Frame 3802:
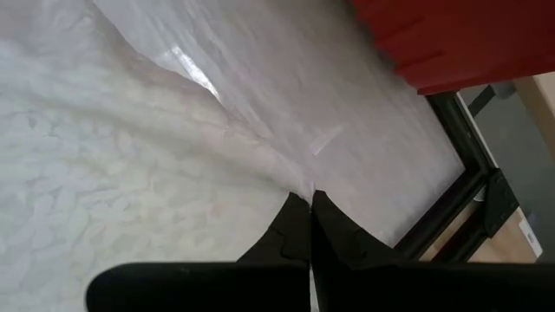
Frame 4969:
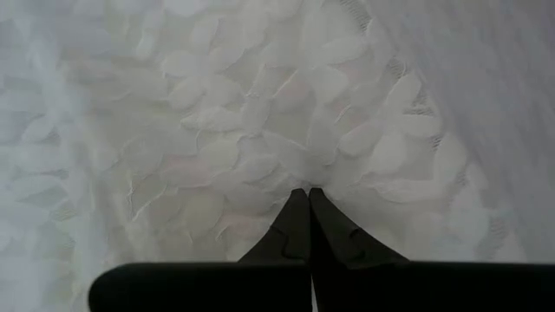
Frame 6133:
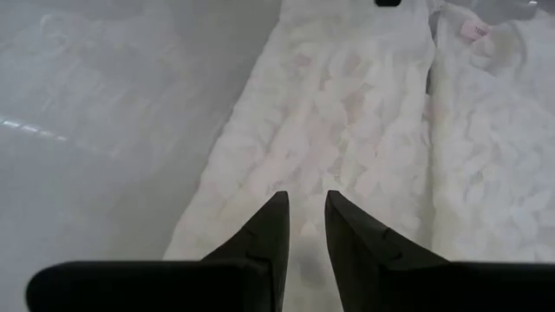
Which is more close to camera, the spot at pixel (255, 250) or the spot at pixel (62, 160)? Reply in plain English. Looks like the spot at pixel (255, 250).
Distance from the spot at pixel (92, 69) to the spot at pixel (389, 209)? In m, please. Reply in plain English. Approximately 0.202 m.
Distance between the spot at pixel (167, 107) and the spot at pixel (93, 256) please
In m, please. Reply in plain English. That's roughly 0.090 m.
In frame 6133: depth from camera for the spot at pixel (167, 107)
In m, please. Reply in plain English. Depth: 0.170 m.
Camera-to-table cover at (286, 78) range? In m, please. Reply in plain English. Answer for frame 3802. It's about 0.262 m away.
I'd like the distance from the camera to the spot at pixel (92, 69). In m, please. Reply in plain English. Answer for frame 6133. It's roughly 0.173 m from the lens.
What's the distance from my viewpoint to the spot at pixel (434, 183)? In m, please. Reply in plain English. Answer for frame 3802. That's 0.318 m.
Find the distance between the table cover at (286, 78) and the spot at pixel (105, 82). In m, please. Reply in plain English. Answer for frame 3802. Looks like 0.148 m.
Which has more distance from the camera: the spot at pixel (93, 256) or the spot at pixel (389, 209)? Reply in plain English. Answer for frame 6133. The spot at pixel (389, 209) is farther.
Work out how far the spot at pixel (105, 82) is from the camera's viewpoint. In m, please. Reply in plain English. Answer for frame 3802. About 0.204 m.
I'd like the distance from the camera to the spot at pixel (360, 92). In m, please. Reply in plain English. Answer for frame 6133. Roughly 0.180 m.
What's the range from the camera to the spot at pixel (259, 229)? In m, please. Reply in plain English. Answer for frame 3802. It's about 0.256 m away.
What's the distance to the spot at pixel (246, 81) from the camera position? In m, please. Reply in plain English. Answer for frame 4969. That's 0.102 m.
